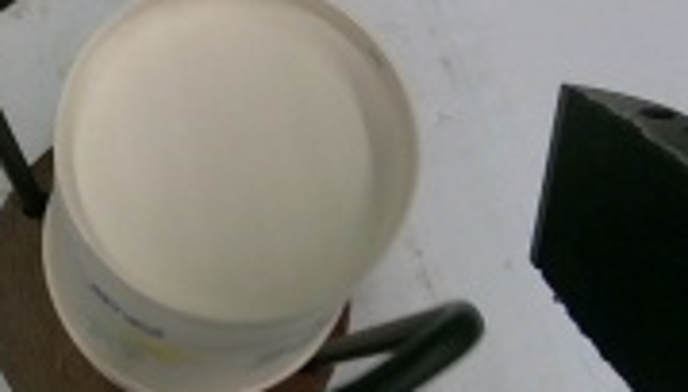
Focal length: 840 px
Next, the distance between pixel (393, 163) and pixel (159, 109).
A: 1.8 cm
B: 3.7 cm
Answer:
B: 3.7 cm
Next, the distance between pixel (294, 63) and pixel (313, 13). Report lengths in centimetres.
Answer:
0.9 cm
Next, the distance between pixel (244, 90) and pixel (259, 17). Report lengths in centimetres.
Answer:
1.3 cm
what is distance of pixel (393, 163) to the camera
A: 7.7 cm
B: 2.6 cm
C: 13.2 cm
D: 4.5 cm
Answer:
C: 13.2 cm
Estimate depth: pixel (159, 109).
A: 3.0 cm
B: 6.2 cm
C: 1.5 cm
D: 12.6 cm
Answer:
D: 12.6 cm
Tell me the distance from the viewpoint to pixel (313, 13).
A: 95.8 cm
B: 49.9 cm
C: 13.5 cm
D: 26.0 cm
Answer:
C: 13.5 cm
